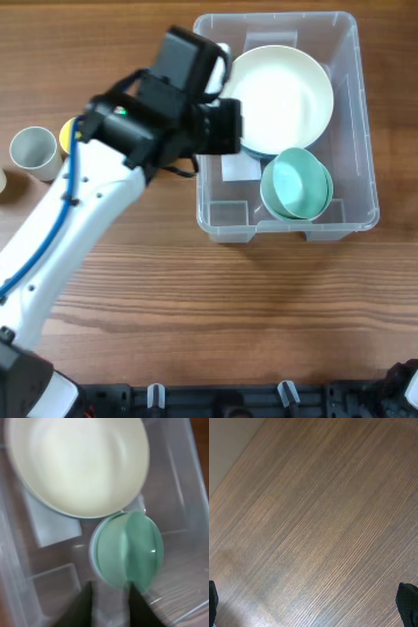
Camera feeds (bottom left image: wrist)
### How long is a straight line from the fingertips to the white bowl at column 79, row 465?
25.5 centimeters

